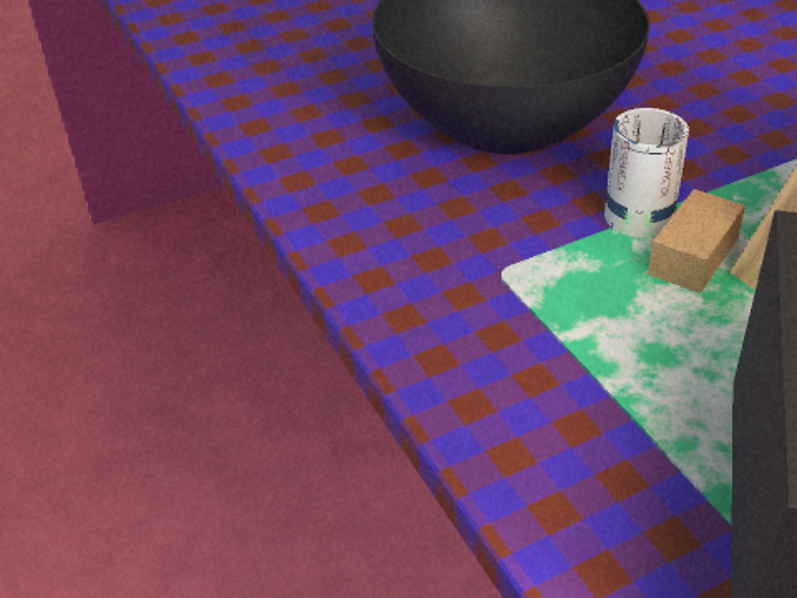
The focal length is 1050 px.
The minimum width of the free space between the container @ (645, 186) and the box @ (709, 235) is 0.3 inches.
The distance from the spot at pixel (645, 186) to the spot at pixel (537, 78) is 8.8 inches.
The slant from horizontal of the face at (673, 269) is 90 deg.
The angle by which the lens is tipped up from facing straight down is 49 deg.
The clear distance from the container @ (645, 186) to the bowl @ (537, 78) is 1.3 inches.
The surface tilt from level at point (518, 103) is 79 deg.
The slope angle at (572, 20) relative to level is 62 deg.
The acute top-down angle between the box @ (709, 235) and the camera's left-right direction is 56 deg.
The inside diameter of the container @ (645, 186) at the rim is 1.7 inches.
